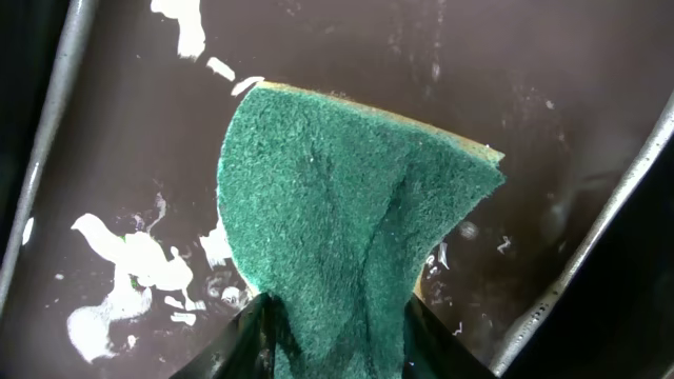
To get the tool pointing straight at the sponge at (349,232), which way do I go and by how much?
1) right 0.004 m, then down 0.026 m
2) right 0.004 m, then up 0.026 m
2)
